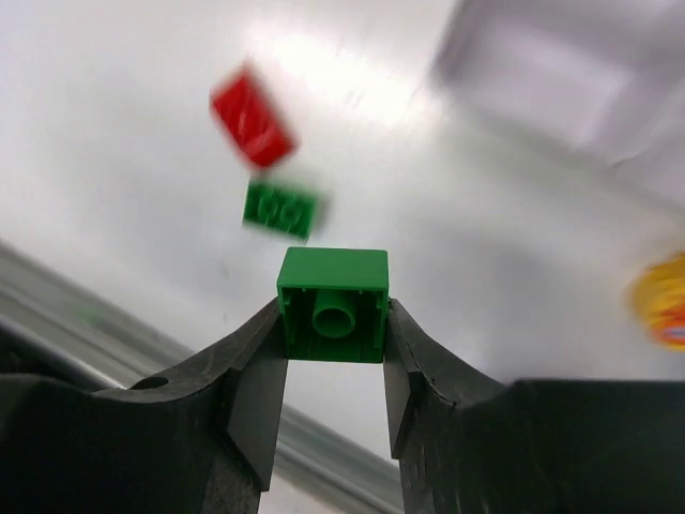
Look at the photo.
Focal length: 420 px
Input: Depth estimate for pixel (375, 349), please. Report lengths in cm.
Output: approx. 13.5cm
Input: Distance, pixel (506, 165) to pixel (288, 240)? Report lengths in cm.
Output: approx. 15.3cm
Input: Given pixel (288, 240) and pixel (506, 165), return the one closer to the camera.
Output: pixel (506, 165)
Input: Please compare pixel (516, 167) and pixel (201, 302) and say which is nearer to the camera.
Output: pixel (516, 167)
